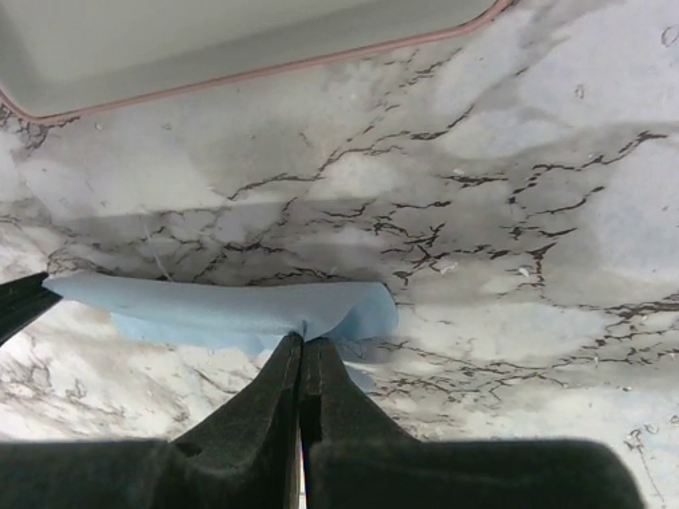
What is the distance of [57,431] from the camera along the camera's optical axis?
14.77 inches

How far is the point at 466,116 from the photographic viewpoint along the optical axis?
0.132m

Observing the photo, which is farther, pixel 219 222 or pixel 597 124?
pixel 219 222

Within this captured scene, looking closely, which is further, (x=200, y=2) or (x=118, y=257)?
(x=118, y=257)

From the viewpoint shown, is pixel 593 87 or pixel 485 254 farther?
pixel 485 254

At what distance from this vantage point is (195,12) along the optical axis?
0.143 m

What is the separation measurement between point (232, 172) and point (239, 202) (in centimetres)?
1.1

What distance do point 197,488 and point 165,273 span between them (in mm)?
187

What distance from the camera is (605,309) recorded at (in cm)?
14.8

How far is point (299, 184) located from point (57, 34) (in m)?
0.089

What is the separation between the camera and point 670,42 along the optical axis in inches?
4.27

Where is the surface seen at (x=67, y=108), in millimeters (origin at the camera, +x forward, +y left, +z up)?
(178, 92, 49)

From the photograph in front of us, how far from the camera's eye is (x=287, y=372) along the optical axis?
11.1 centimetres

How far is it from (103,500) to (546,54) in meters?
0.121

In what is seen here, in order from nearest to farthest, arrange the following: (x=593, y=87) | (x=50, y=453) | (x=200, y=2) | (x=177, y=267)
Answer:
(x=50, y=453)
(x=593, y=87)
(x=200, y=2)
(x=177, y=267)

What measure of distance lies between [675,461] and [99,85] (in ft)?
0.733

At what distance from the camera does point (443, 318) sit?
17.3 cm

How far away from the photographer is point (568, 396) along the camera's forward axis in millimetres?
171

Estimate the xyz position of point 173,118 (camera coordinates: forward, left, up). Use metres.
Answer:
(0.168, 0.052, 0.043)

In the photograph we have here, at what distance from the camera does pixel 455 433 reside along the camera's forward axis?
203 mm

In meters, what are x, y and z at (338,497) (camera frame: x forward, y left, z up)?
(0.031, 0.000, -0.015)

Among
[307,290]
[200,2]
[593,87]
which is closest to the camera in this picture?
[593,87]

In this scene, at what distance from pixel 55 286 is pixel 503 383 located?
0.166 metres
